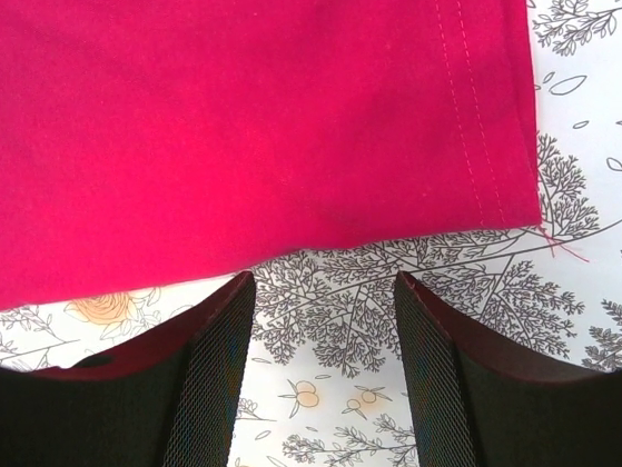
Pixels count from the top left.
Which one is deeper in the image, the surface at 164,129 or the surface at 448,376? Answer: The surface at 164,129.
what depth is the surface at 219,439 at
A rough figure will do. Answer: 0.10m.
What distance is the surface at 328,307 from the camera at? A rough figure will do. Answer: 0.19m.
